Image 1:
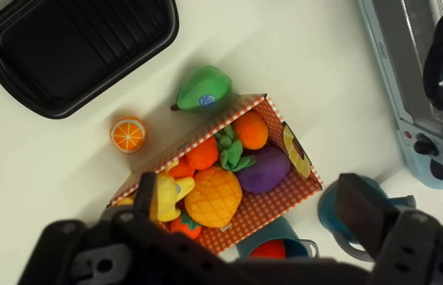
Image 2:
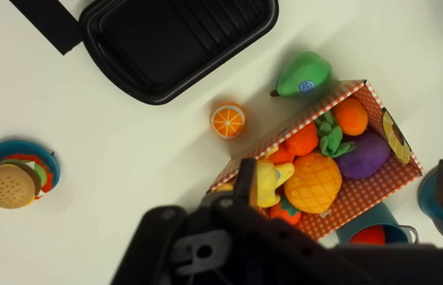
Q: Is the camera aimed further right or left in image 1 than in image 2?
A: right
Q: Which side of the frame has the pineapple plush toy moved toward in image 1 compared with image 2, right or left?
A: left
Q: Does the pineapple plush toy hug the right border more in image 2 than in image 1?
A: yes
